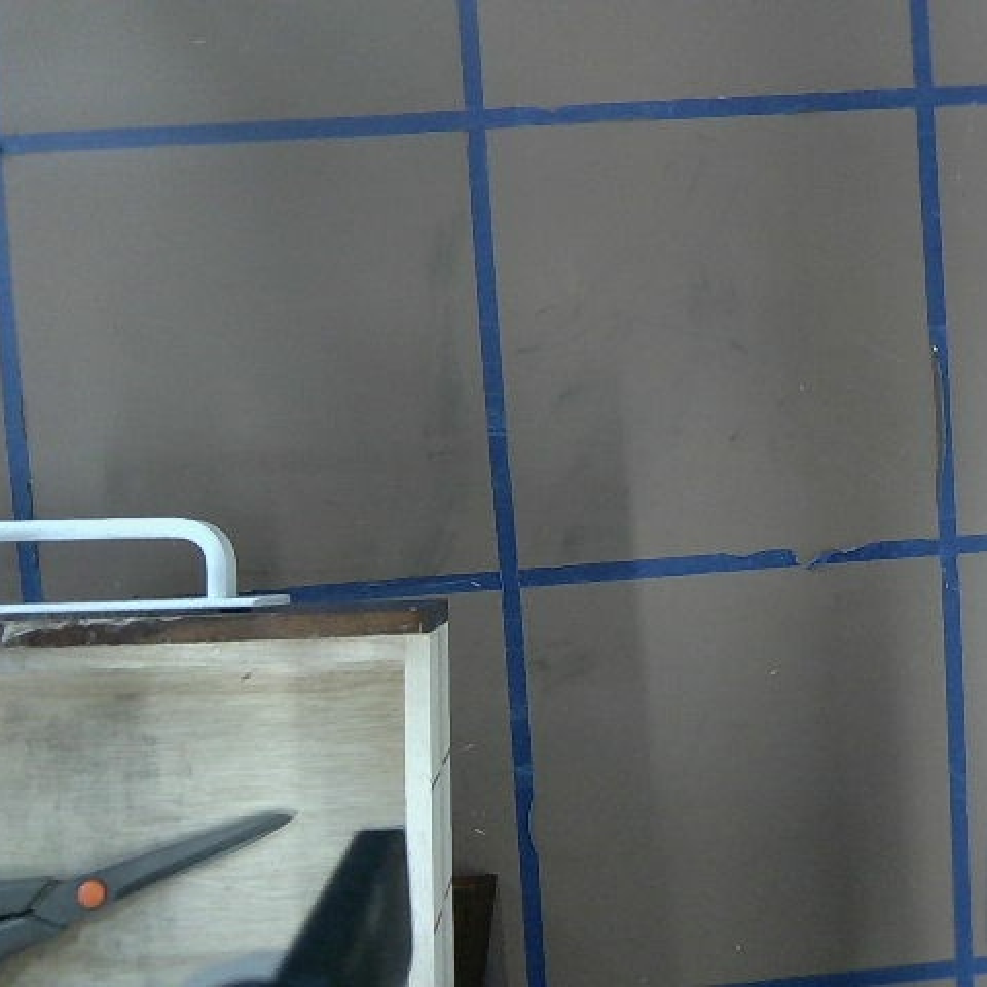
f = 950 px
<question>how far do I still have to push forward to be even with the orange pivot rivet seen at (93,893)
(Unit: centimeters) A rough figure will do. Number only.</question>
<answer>20</answer>
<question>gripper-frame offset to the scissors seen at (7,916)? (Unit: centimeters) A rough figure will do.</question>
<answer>25 to the left, 13 down, 20 forward</answer>
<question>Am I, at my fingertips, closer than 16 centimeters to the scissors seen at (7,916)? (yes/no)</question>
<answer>No</answer>
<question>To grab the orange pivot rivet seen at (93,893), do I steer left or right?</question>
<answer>left</answer>
